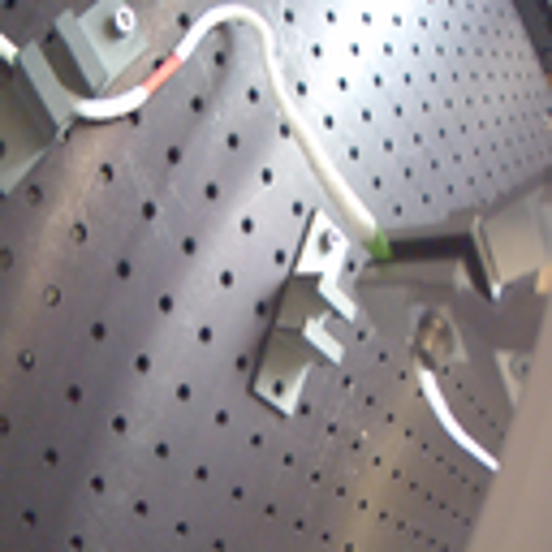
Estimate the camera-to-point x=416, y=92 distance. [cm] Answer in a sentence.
Looking through the camera, point x=416, y=92 is about 32.5cm away.

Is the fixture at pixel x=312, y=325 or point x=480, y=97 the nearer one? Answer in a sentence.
When the fixture at pixel x=312, y=325 and point x=480, y=97 are compared by distance to the camera, the closer is the fixture at pixel x=312, y=325.

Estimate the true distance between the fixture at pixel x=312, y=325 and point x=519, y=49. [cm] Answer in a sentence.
The estimated distance from point x=519, y=49 to the fixture at pixel x=312, y=325 is 38.7cm.

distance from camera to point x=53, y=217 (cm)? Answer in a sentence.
Point x=53, y=217 lies at roughly 18.4cm from the camera.

